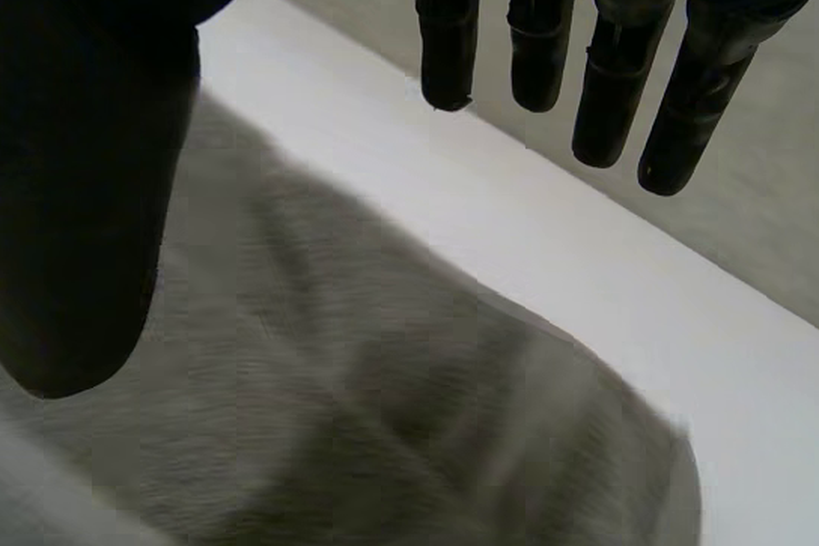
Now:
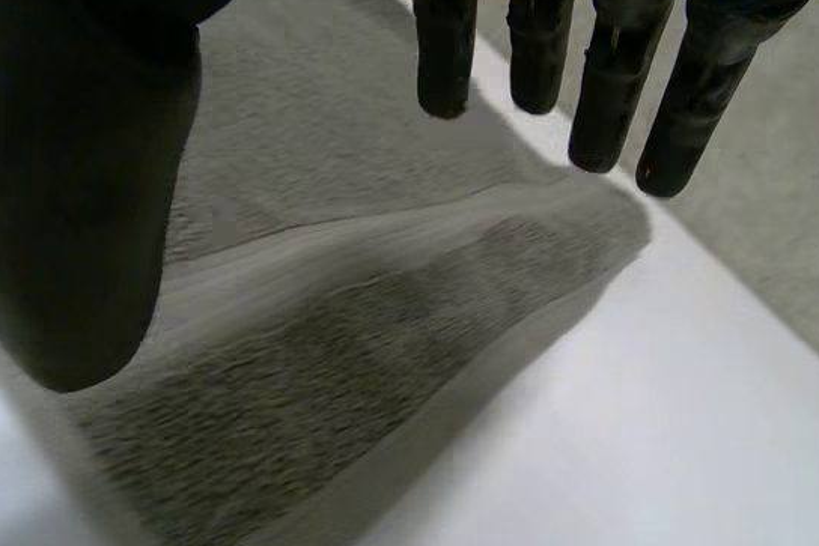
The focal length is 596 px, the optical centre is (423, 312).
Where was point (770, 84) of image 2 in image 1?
[770, 114]
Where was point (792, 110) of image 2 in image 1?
[798, 134]
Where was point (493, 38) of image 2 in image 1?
[492, 117]
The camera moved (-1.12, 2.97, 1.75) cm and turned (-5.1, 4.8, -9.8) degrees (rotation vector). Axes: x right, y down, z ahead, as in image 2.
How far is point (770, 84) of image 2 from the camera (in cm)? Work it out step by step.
Match in image 1: (770, 114)
Lens distortion: small
Without the rotation = (770, 114) rotated by (5.1, -4.8, 9.8) degrees = (747, 122)
Disparity in y = 122 - 84 = 38 px
Pixels from centre = 122 - 312 = -190 px
Depth = (focal length · move down - pixels from centre · move ahead) / disparity = (596 · 2.97 - (-190) · 1.75) / 38 = (1770.12 - (-332.5)) / 38 = 2102.62 / 38 = 55.3 cm
